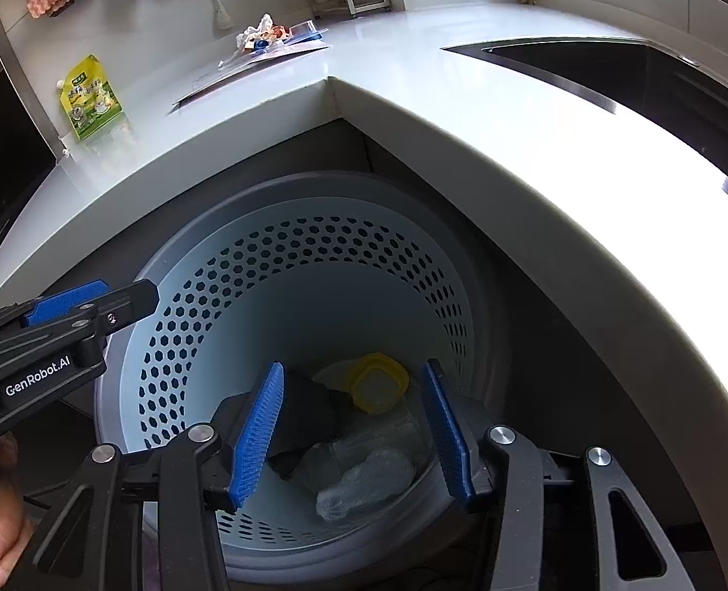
> between the spot at 434,346 and the spot at 516,451 which is further from camera
The more distant is the spot at 434,346.
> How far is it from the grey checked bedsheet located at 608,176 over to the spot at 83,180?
I can't answer that: there isn't a grey checked bedsheet in the photo.
